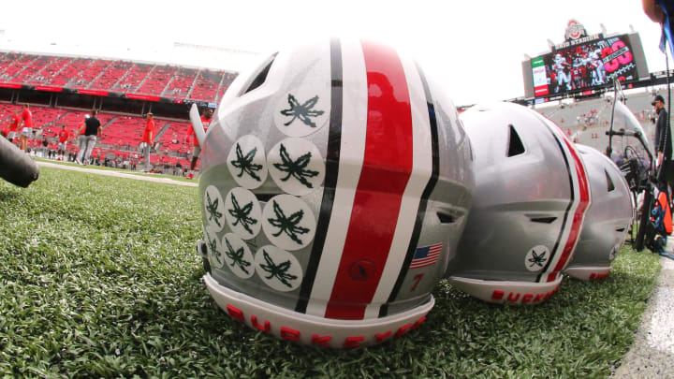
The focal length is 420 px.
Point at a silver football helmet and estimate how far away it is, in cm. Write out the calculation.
Pixel: (333, 194)
Opposite edges: (305, 342), (361, 42)
Size in pixels = √((361 - 305)² + (342 - 42)²) = 305 px
Actual size ≈ 26.0 cm
Distance from the camera = focal length · actual size / size in pixels = 420 · 26.0 / 305 = 35.8 cm
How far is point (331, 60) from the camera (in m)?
0.368
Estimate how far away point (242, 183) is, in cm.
36.5
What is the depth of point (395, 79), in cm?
36.7
